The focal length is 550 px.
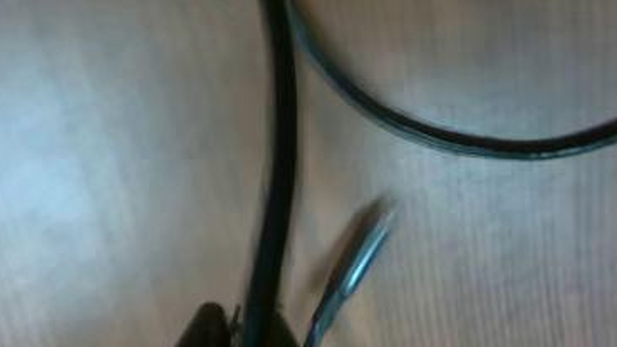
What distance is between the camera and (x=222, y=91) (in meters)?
0.17

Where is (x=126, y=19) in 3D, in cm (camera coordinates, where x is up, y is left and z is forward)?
(4.9, 5.7, 16.3)

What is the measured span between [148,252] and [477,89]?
0.12 metres

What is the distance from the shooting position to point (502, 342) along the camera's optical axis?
0.20 meters

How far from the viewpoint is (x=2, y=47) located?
16.6 cm

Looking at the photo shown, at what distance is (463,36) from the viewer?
16.5 centimetres

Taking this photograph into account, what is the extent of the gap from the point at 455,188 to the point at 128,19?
0.381 feet

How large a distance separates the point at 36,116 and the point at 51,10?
0.04 metres

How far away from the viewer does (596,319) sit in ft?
0.63

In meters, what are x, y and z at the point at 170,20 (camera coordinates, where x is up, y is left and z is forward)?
(0.048, 0.043, 0.164)

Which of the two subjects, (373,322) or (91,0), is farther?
(373,322)

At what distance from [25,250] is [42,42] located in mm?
75

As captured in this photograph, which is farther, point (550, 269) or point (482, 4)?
point (550, 269)

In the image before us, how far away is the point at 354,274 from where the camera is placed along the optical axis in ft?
0.61

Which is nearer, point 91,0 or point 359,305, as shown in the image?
point 91,0

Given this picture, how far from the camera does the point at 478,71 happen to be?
0.552ft

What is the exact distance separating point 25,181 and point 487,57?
0.510ft

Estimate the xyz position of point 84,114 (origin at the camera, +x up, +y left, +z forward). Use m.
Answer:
(0.019, 0.074, 0.172)

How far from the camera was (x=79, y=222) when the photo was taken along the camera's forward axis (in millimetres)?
183

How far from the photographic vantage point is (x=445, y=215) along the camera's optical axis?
0.18m
